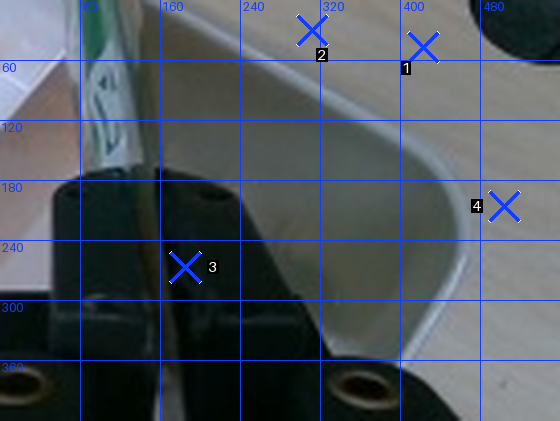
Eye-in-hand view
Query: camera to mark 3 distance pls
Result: 8.8 cm.
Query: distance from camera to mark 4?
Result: 30.9 cm.
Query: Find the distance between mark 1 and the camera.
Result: 32.6 cm.
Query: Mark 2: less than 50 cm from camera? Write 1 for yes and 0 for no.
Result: 1
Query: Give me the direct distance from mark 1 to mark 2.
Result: 3.7 cm.
